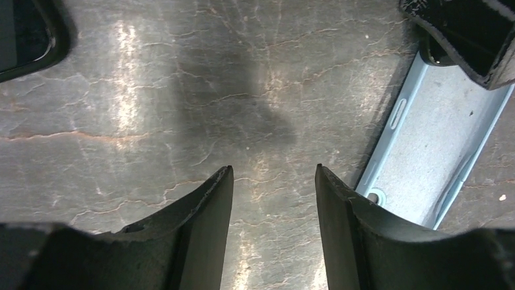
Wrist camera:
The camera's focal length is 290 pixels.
### Need to move the gripper away from the black case at (19, 72) — which way sideways should it go?
right

### From the gripper, is the phone at (31, 36) toward the left or right edge of the image?
left

